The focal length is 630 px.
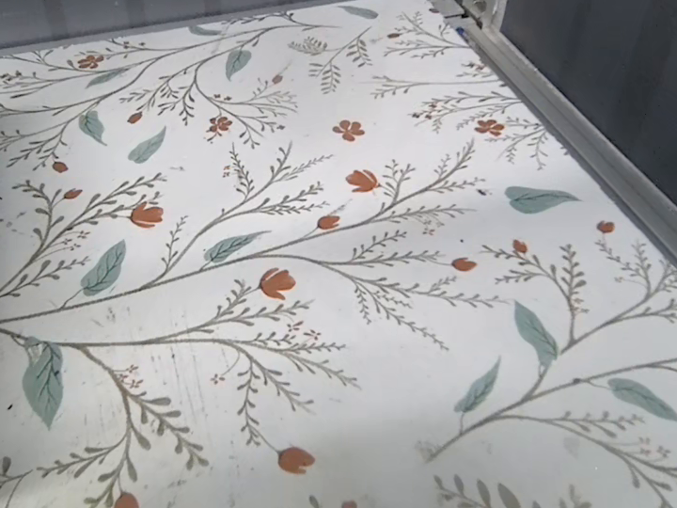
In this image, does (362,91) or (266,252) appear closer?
(266,252)

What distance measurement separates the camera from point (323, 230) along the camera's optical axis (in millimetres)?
290

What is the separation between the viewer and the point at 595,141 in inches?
14.53

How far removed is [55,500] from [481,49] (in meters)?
0.344

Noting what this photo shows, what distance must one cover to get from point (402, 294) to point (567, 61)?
0.748 feet

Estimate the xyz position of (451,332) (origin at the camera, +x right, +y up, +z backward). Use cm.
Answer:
(4.2, -2.8, -25.7)

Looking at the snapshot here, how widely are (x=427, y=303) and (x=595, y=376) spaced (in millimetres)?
65

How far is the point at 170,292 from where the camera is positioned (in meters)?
0.261

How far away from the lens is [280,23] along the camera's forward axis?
418mm

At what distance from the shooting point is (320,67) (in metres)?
0.383

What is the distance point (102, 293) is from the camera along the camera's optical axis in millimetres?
258

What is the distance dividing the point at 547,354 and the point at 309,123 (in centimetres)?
16.6

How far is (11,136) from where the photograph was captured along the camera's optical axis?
0.326 meters

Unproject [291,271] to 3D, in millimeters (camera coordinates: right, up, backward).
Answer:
(-23, -6, -273)

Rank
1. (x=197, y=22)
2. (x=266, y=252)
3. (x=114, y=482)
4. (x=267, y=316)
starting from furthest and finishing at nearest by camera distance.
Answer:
(x=197, y=22) > (x=266, y=252) > (x=267, y=316) > (x=114, y=482)

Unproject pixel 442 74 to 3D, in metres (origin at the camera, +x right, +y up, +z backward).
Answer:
(0.059, 0.101, -0.383)

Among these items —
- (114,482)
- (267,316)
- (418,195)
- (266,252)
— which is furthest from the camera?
(418,195)

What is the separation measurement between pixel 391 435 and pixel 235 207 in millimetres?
126

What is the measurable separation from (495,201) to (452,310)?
0.070 metres

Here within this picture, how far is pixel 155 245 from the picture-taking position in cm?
27.8

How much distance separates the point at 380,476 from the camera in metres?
0.216

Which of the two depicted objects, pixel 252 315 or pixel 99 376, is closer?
pixel 99 376

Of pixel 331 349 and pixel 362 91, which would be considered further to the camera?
pixel 362 91
